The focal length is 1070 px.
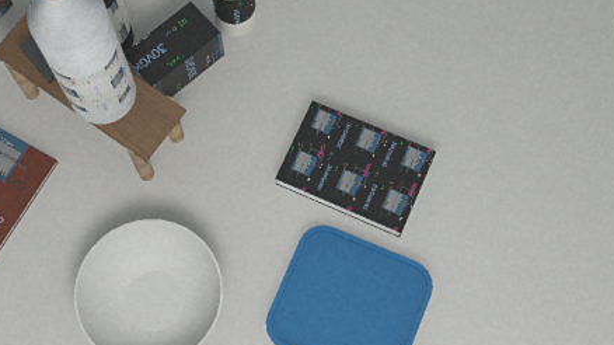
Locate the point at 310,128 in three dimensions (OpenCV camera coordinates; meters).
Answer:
(0.005, -0.061, 1.477)

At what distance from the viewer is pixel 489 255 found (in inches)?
56.98

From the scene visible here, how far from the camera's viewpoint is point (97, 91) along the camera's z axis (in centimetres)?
127.2

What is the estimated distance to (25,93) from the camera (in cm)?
149.2

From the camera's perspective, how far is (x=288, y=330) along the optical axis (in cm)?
141.3

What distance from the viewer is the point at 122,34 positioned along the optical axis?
4.865 feet

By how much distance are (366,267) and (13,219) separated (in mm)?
486

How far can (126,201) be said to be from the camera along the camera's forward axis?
1469 mm

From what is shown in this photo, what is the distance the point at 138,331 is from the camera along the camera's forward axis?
1.409m

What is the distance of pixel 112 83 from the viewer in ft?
4.191

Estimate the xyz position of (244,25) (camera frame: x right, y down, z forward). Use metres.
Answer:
(-0.089, -0.210, 1.521)

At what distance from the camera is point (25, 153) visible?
147.9cm

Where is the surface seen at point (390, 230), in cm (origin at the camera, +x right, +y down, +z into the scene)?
(11.1, 7.7, 144.8)
